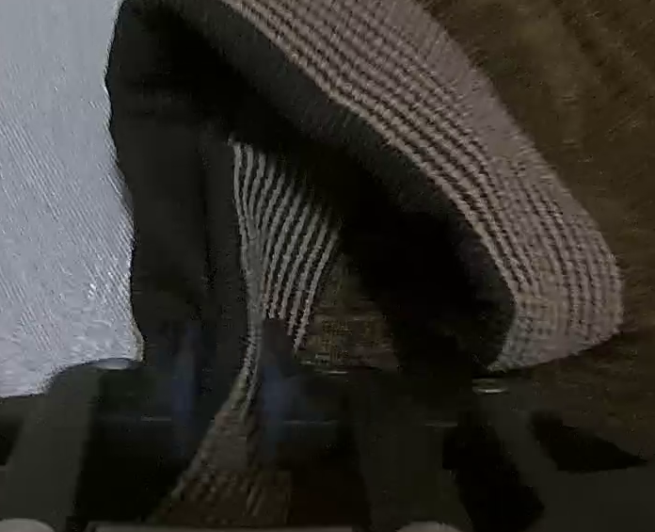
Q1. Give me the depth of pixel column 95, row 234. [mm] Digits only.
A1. 212

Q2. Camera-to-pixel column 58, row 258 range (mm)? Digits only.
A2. 208

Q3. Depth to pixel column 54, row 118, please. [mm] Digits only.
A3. 220

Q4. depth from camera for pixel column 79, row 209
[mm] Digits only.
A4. 213

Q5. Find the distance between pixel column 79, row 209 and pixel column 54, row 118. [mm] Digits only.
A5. 35

